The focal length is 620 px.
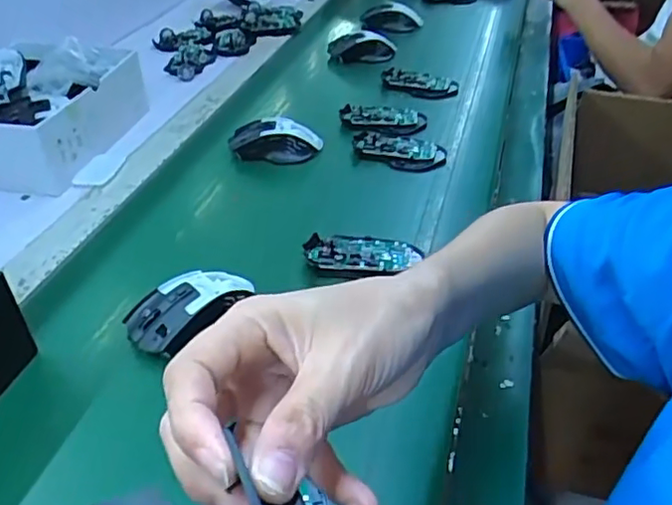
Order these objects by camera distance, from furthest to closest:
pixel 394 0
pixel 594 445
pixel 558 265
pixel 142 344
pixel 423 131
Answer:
pixel 394 0, pixel 423 131, pixel 594 445, pixel 142 344, pixel 558 265

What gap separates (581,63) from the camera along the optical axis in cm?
188.9

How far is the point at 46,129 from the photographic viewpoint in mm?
684

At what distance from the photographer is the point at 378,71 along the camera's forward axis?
3.251 ft

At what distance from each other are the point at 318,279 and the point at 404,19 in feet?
2.196

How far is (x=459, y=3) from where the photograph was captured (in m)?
1.183

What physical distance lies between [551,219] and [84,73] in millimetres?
670

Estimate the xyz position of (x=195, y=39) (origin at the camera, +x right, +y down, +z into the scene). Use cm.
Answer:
(-24.1, -36.5, 106.4)

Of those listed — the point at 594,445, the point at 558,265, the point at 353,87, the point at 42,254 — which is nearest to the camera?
the point at 558,265

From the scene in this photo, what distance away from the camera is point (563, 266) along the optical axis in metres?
0.389

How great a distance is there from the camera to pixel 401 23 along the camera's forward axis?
1.075 m

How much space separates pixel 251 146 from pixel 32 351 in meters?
0.344

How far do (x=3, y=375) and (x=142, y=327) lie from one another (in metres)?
0.110

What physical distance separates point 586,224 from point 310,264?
0.906ft

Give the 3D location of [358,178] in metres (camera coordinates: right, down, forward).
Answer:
(0.027, -0.089, 0.750)

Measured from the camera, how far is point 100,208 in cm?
68.7

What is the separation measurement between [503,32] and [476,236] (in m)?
0.838

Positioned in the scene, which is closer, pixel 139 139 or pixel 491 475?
pixel 491 475

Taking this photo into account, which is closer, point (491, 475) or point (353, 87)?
point (491, 475)

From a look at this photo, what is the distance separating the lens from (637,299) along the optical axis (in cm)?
34.2

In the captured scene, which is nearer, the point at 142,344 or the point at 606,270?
the point at 606,270

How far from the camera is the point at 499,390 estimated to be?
19.09 inches

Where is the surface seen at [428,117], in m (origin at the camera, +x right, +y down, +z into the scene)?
(0.126, -0.182, 0.840)
